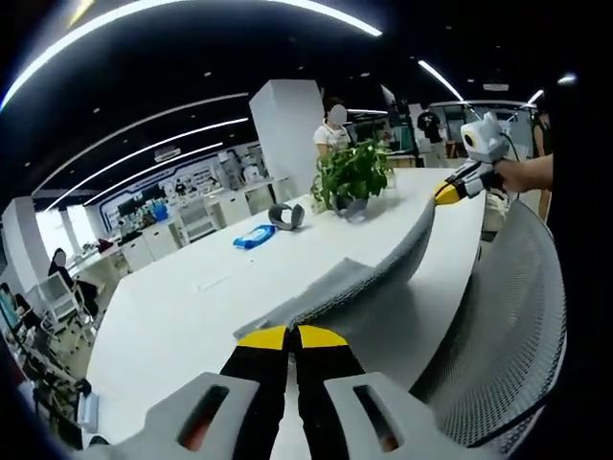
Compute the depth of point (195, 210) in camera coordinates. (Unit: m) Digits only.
2.593

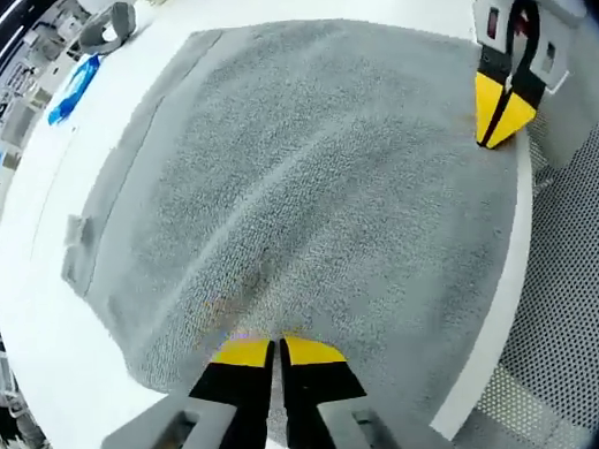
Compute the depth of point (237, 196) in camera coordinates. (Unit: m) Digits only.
0.155

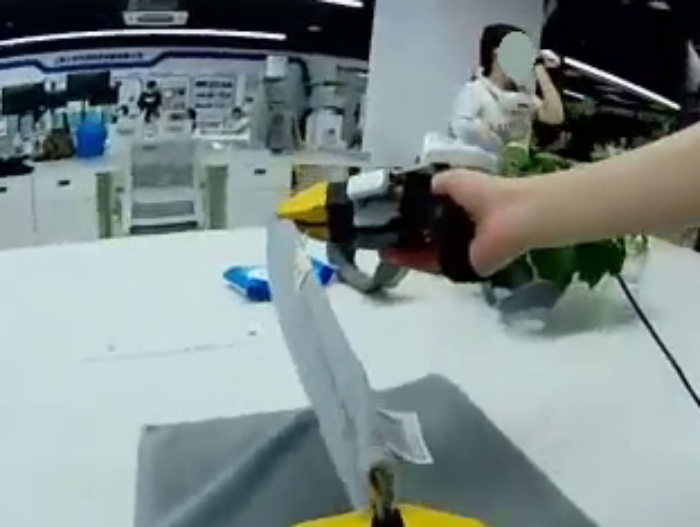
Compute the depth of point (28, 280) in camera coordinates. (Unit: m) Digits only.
0.779

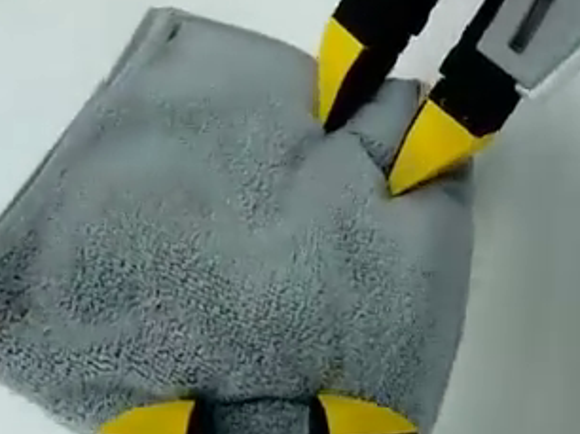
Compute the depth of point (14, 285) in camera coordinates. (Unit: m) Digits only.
0.105

